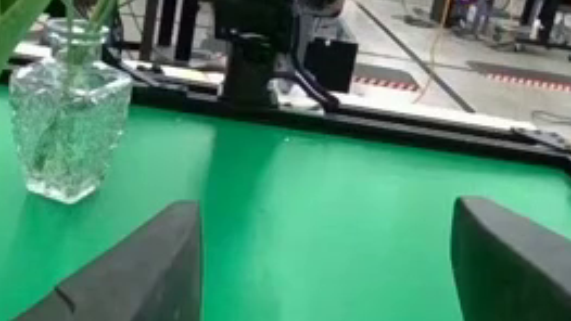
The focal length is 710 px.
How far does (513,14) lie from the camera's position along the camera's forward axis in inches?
218.38

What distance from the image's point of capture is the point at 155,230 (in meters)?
0.091

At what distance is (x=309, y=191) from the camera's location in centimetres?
64.8

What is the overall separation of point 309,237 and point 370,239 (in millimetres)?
52

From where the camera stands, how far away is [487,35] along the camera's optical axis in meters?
5.580

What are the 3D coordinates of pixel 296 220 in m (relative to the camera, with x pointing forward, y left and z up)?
(0.589, -0.008, -0.048)

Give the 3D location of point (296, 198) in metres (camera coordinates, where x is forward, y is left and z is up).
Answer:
(0.632, -0.009, -0.033)

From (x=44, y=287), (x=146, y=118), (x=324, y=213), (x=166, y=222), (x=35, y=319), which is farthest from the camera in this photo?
(x=146, y=118)

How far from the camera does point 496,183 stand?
2.494 feet

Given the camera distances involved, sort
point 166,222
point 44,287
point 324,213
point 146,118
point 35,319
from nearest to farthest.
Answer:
point 35,319
point 166,222
point 44,287
point 324,213
point 146,118

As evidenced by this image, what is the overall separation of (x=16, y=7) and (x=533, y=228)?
0.268 ft

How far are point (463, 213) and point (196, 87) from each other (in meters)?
0.758

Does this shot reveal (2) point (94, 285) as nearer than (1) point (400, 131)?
Yes

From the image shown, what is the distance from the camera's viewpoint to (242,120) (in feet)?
2.669

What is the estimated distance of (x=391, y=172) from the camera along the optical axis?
735mm

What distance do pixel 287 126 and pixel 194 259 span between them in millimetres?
726

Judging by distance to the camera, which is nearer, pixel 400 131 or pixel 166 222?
pixel 166 222

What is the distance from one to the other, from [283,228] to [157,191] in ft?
0.365

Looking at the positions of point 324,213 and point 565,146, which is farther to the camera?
point 565,146

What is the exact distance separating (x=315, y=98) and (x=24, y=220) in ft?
1.409

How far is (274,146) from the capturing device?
2.476 ft

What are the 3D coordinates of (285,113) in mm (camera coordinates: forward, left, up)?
(815, 1, 55)

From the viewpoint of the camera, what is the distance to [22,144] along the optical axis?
52.2cm
